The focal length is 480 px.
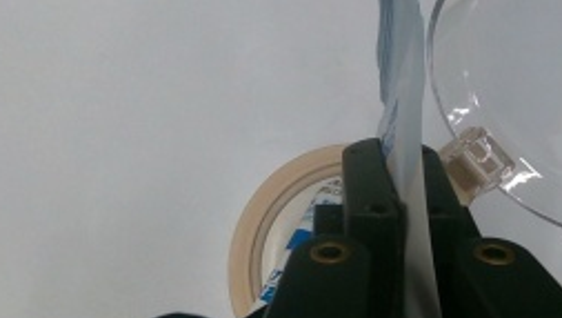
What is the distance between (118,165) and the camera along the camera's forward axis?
0.811 ft

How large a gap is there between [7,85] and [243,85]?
0.11m

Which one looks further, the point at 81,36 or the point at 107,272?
the point at 81,36

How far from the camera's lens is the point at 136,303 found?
23.2 centimetres

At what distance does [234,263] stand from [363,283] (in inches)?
3.25

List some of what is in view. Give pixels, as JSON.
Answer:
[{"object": "blue-printed pouch", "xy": [398, 58]}]

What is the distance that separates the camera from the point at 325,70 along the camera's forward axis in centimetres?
26.0

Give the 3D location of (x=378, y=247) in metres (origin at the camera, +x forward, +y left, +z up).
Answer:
(0.084, -0.017, -0.016)

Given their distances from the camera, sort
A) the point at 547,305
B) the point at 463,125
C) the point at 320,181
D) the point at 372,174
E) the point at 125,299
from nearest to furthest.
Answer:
the point at 547,305
the point at 372,174
the point at 463,125
the point at 320,181
the point at 125,299

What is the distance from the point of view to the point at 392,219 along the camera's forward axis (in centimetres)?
8.3

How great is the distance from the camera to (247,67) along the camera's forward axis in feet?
0.85

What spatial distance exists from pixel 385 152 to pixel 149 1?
20.2 cm

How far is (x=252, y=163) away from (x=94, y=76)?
0.291ft

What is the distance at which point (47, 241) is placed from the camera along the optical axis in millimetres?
239

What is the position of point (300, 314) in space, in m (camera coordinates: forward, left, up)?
(0.063, -0.003, -0.021)

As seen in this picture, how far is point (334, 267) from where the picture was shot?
2.88 inches

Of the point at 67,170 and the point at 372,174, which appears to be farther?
the point at 67,170

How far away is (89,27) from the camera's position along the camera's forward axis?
0.865 feet
